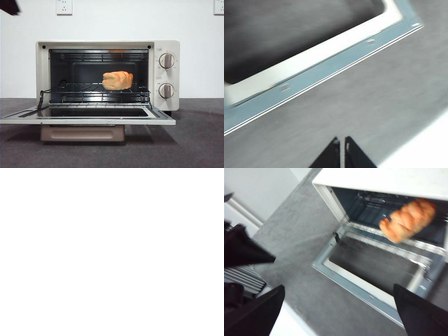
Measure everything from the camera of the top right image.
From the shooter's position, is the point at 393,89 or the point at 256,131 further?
the point at 393,89

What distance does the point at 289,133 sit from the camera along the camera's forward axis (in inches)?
12.28

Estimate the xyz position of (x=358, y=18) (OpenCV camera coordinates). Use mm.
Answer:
(33, -95, 377)

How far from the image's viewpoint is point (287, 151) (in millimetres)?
307

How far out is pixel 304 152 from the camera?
314 mm

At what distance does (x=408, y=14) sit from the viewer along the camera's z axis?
0.352 m

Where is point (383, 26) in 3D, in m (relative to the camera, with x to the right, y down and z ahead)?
(0.061, -0.073, 0.335)

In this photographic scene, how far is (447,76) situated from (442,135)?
0.094 meters

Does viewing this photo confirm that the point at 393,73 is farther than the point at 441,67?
No

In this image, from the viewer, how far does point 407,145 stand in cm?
36.2

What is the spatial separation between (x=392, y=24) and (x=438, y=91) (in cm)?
13.6

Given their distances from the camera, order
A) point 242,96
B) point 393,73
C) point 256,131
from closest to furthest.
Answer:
point 242,96 < point 256,131 < point 393,73

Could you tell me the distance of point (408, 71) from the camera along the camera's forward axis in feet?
1.273

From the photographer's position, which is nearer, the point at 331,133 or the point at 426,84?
the point at 331,133

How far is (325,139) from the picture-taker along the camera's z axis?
0.325 metres

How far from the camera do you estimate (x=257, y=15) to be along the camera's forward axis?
32.8 centimetres

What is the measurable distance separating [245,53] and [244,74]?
26 mm

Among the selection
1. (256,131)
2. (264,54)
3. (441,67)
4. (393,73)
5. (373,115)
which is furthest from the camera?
(441,67)

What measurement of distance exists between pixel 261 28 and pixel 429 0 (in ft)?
0.905

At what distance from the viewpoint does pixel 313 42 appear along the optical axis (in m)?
0.345

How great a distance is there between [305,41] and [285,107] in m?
0.090

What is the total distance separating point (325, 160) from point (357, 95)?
0.845 ft

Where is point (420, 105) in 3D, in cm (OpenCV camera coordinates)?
(12.4, 3.1, 38.2)
